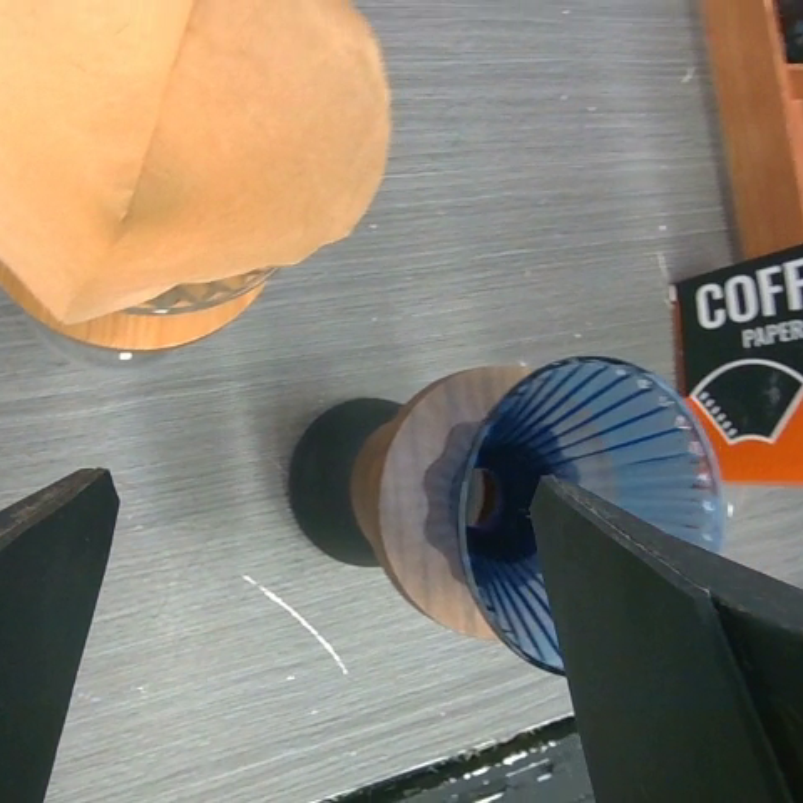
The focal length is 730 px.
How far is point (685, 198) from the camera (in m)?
0.486
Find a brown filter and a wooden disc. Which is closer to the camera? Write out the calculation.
Brown filter: at (146, 138), depth ≈ 21.7 cm
Wooden disc: at (412, 460), depth ≈ 25.3 cm
Depths: 21.7 < 25.3
Closer: brown filter
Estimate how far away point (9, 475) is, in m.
0.342
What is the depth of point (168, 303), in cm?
17.4
